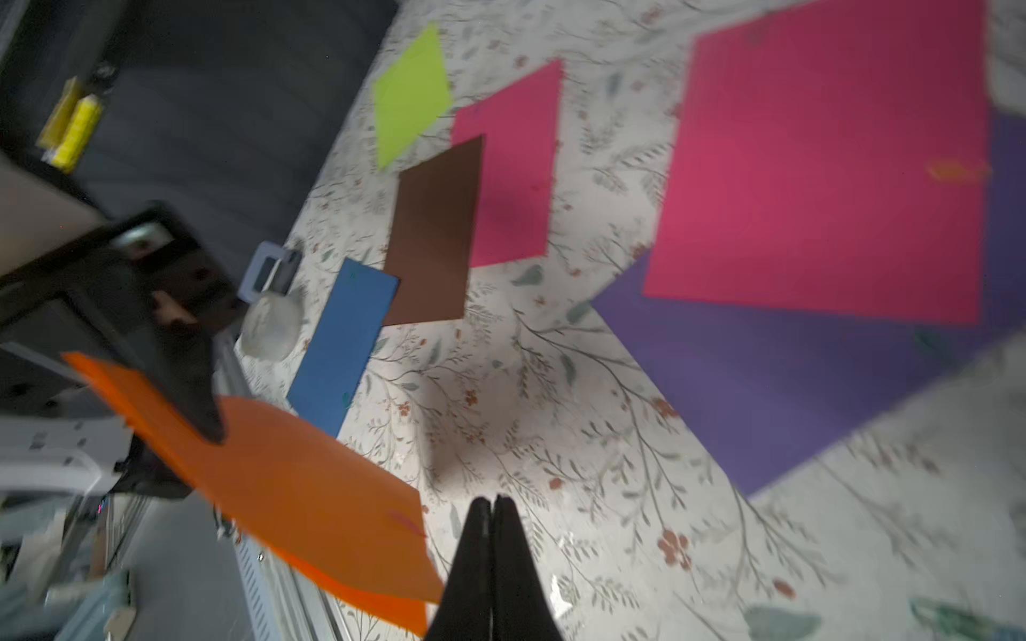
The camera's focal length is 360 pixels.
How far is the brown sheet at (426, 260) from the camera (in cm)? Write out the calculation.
Physical span ≈ 20.7 cm
Endpoints: (419, 322), (439, 153)
Span in the image = sqrt((439 - 419)^2 + (322 - 153)^2) = 170 px
Distance from the camera = focal length * physical span / span in the image = 360 * 20.7 / 170 = 43.8 cm
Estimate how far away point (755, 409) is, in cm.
20.3
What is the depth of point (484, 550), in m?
0.074
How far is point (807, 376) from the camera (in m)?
0.194
